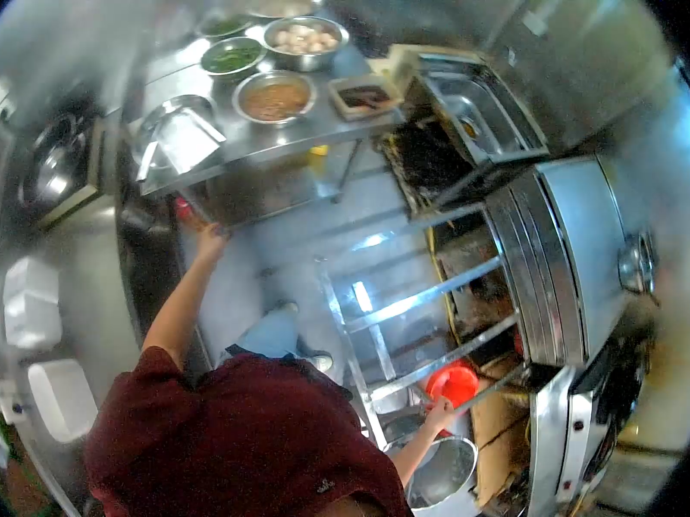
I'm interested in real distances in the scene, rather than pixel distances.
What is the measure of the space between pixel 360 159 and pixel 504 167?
84.7 centimetres

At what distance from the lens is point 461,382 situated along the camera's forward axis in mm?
1165

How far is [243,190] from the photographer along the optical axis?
4.420 ft

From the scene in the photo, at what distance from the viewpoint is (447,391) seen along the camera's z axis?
1.188m

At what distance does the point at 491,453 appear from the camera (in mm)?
1179

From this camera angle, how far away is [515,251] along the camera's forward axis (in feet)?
2.566

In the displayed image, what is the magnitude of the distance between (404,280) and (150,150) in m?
1.351

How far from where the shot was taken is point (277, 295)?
4.706 ft

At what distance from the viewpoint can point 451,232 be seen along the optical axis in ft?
4.052

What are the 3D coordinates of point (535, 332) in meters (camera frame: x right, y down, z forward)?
(0.684, 0.263, 0.742)

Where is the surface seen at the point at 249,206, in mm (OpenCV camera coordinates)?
(-532, -293, 1394)

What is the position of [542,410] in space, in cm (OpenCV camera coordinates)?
(76.5, 57.6, 67.2)

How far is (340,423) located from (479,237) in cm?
97.5

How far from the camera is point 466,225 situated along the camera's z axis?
3.538ft

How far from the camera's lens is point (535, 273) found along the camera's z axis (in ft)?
2.351
